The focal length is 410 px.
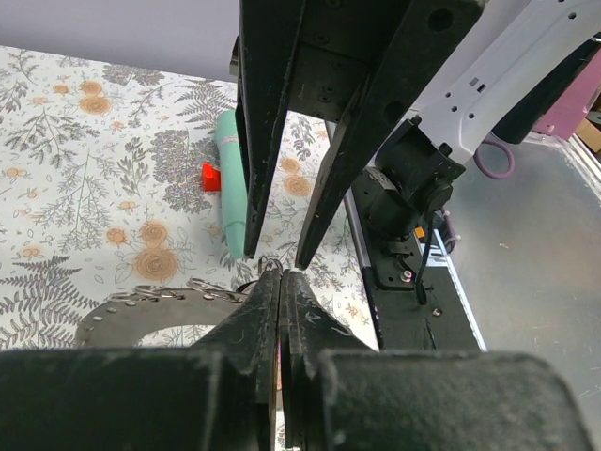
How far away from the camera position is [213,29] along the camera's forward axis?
0.632m

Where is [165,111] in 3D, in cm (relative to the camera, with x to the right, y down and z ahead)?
(-19.7, -16.6, 58.4)

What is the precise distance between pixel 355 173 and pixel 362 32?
0.162ft

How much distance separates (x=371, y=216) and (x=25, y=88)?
0.497 metres

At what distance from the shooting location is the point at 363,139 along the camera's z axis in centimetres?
15.1

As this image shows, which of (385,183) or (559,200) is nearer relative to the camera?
(385,183)

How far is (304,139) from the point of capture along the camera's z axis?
2.048 ft

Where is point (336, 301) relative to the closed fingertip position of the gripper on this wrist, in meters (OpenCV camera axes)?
(0.046, 0.064, 0.303)

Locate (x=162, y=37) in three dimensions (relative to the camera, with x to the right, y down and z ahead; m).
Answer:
(-0.217, -0.296, 0.629)

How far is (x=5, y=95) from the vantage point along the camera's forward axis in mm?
520

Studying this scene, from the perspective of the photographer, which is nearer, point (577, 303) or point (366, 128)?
point (366, 128)

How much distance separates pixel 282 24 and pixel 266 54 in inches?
0.42

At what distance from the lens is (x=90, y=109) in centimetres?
54.4

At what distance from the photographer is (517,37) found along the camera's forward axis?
376mm

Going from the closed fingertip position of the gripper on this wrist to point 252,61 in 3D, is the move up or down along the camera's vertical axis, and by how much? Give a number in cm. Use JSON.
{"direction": "up", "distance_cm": 7.5}

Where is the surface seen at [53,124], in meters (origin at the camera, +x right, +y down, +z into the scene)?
(-0.319, -0.130, 0.509)

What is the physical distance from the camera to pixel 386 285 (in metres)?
0.473

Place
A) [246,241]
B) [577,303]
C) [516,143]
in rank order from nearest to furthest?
1. [246,241]
2. [577,303]
3. [516,143]

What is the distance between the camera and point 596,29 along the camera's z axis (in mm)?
354

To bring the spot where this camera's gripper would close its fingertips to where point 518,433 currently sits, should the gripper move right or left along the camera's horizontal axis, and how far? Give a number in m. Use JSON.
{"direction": "right", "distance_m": 0.022}

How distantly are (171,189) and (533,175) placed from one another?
0.631m

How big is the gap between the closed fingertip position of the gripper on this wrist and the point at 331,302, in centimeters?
31.1

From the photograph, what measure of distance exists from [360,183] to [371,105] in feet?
1.420

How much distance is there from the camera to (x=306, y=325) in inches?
3.55

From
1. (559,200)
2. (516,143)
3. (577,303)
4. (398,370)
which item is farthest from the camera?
(516,143)

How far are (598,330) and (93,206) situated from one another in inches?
25.44

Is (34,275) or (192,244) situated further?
(192,244)
